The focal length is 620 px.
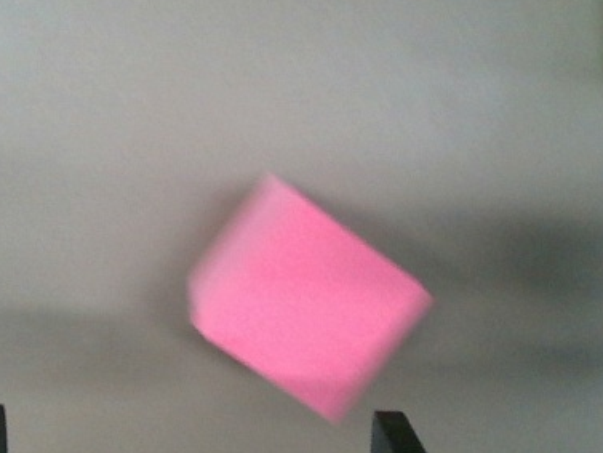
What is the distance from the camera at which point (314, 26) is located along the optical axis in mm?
264

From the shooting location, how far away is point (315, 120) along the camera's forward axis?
27.1 centimetres

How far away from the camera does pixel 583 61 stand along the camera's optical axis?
0.951ft

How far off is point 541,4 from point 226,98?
14.5 cm

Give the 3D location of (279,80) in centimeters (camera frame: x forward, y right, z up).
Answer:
(26.5, -1.0, 6.3)

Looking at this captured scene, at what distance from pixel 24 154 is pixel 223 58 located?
93mm

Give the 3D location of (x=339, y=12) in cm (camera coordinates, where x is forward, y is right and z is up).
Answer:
(26.5, 1.6, 9.2)

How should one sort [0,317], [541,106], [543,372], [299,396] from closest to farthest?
[299,396], [0,317], [541,106], [543,372]

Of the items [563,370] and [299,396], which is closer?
[299,396]

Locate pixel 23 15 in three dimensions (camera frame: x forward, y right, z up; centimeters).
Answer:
(24.0, -11.4, 8.7)

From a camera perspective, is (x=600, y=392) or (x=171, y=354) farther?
(x=600, y=392)

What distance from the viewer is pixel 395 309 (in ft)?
0.73

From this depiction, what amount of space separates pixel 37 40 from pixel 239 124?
3.57 inches

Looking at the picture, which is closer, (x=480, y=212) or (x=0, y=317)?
(x=0, y=317)

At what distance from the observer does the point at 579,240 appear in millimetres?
304

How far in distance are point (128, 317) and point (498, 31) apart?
0.21m

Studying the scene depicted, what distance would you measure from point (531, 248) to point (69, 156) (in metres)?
0.21

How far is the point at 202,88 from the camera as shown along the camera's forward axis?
0.850ft

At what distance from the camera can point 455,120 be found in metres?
0.28

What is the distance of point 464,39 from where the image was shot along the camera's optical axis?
278 mm

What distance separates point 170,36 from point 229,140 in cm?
5.0

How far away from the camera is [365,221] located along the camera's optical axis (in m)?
0.28

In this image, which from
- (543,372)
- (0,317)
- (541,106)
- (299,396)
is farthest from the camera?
(543,372)
